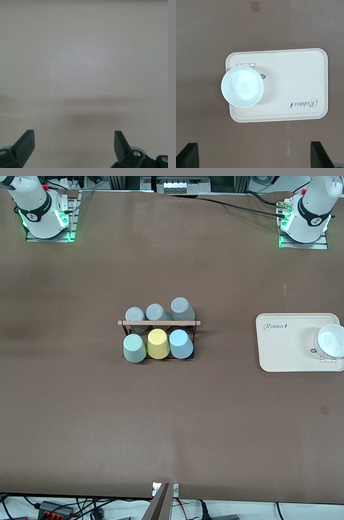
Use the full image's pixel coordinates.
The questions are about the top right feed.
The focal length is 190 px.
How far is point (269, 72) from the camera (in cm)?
57.8
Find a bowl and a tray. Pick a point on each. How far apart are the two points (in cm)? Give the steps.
Bowl: at (242, 87), depth ≈ 57.1 cm
Tray: at (300, 81), depth ≈ 58.2 cm
Offset in the image plane ≈ 17.6 cm
Depth offset = 58.2 - 57.1 = 1.1 cm
Distance = sqrt(offset in the image plane^2 + depth offset^2) = sqrt(17.6^2 + 1.1^2) = 17.6 cm
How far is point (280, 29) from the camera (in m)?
0.559
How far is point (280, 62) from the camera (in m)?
0.574
